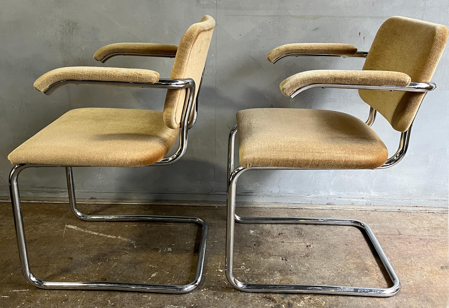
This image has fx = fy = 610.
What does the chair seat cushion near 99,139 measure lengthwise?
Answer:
approximately 0.49 meters
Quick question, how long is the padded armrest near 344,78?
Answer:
approximately 0.34 meters
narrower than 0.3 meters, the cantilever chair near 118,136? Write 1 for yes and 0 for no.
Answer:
0
